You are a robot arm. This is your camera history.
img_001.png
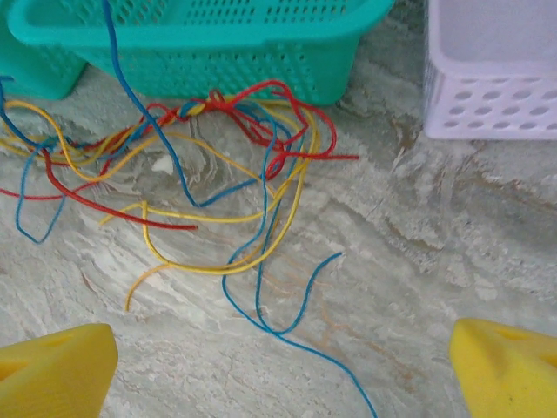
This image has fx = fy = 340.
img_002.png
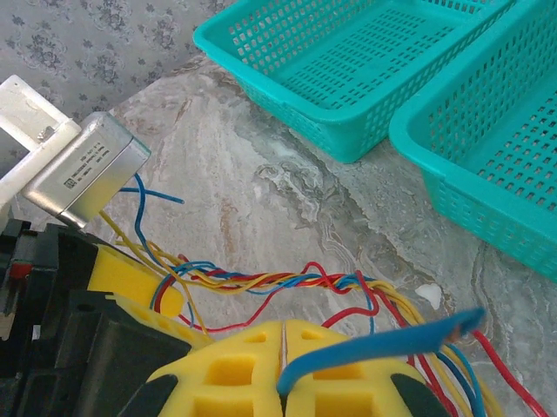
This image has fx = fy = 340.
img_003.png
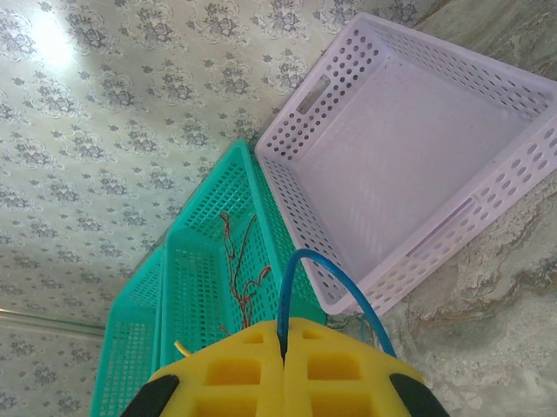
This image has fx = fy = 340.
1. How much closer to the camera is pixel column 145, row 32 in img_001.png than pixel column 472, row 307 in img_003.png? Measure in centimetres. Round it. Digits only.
10
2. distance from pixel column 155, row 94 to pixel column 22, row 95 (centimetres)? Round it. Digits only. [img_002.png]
44
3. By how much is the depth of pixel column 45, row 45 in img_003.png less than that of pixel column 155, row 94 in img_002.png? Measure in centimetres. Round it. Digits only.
10
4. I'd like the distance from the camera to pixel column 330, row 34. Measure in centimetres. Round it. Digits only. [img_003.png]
49
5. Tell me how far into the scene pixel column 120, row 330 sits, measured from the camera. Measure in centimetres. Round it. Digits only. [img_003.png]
74
